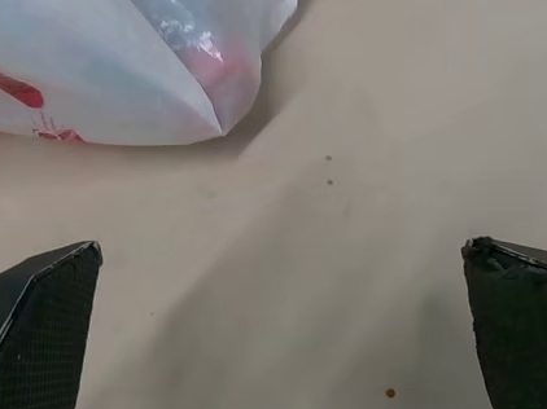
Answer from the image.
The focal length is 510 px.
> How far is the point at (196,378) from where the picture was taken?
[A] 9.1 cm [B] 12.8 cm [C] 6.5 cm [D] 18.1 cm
B
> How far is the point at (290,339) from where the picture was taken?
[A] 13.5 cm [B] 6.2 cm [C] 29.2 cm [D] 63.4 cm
A
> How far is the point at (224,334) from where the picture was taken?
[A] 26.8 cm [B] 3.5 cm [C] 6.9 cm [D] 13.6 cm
D
